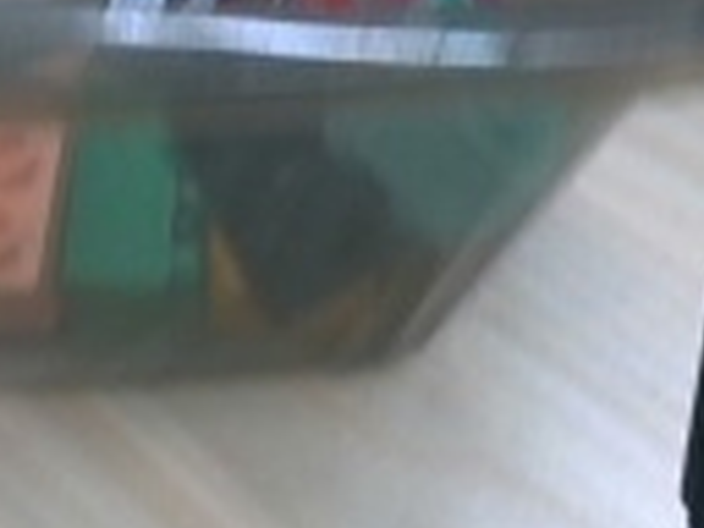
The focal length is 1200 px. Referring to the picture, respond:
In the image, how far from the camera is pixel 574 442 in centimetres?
25.2

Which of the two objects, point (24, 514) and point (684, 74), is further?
point (24, 514)

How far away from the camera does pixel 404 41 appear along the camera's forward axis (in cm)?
12.7

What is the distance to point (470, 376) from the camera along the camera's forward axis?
256 millimetres

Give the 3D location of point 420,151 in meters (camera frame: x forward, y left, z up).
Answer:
(0.179, -0.009, 0.016)

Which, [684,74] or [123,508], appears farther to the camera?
[123,508]

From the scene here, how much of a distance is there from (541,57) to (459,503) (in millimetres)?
132

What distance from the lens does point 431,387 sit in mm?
253

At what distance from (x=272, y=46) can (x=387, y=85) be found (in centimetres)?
1.3

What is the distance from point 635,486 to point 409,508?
4.5 centimetres

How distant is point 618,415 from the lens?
0.256 metres

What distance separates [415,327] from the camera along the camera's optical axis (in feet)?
0.796

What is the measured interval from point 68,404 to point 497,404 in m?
0.088

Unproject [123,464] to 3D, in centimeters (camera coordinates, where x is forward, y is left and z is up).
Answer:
(23.5, 4.6, -4.0)

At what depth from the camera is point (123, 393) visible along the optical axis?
9.51 inches

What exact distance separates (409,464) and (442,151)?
86 millimetres

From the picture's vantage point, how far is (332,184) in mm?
185

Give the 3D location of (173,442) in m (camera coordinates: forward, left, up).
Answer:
(0.238, 0.036, -0.036)

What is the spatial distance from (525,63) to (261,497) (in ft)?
0.431

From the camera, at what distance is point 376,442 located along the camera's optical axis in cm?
24.5
